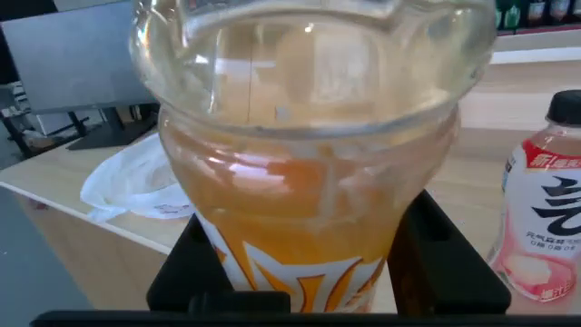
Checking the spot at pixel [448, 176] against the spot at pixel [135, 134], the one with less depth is the spot at pixel [448, 176].
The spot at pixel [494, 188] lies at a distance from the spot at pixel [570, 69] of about 9.7 inches.
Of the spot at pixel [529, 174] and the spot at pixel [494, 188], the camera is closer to the spot at pixel [529, 174].
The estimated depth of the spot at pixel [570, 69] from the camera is 18.7 inches.
